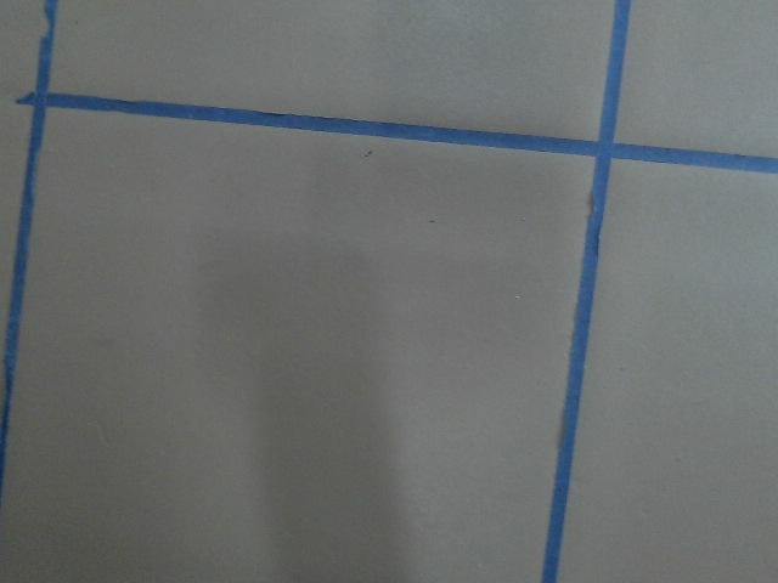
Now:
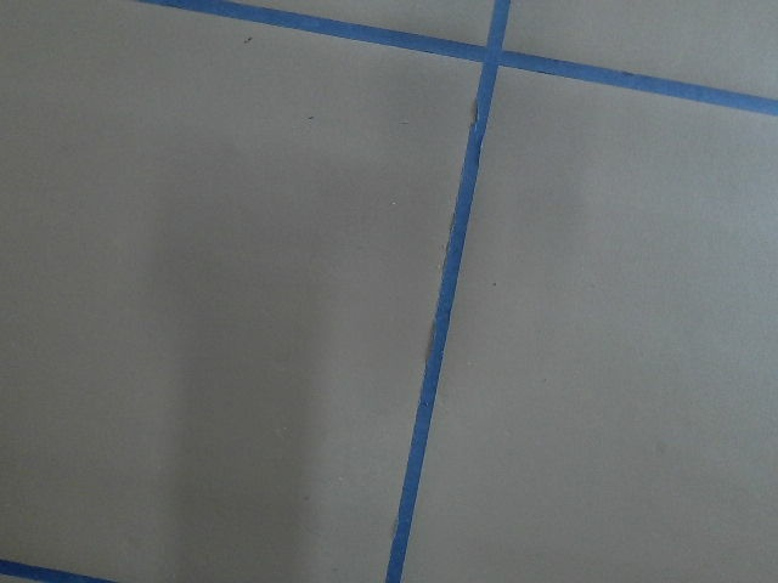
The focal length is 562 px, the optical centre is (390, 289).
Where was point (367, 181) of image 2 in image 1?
[490, 277]
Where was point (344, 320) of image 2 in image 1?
[476, 410]
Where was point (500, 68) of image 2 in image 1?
[613, 160]
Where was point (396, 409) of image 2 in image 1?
[532, 495]
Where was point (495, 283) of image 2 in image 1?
[622, 368]
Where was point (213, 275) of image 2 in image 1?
[348, 374]
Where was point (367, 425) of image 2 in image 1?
[504, 511]
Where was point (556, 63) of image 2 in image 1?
[668, 152]
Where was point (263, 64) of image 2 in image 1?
[384, 174]
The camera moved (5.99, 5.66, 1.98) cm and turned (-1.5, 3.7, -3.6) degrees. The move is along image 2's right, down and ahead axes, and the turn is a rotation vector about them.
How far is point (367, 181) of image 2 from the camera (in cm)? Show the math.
Match in image 1: (490, 277)
Lens distortion: small
Without the rotation = (490, 277) rotated by (1.5, -3.7, 3.6) degrees = (454, 268)
Shift in x = 454 - 367 = 87 px
Pixels from centre = 454 - 390 = 64 px
Depth = (focal length * move right - pixels from centre * move ahead) / shift = (562 * 5.99 - 64 * 1.98) / 87 = (3366.38 - 126.72) / 87 = 3239.66 / 87 = 37.2 cm
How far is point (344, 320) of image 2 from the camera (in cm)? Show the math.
Match in image 1: (476, 410)
Lens distortion: small
Without the rotation = (476, 410) rotated by (1.5, -3.7, 3.6) degrees = (432, 398)
Shift in x = 432 - 344 = 88 px
Pixels from centre = 432 - 390 = 42 px
Depth = (focal length * move right - pixels from centre * move ahead) / shift = (562 * 5.99 - 42 * 1.98) / 88 = (3366.38 - 83.16) / 88 = 3283.22 / 88 = 37.3 cm
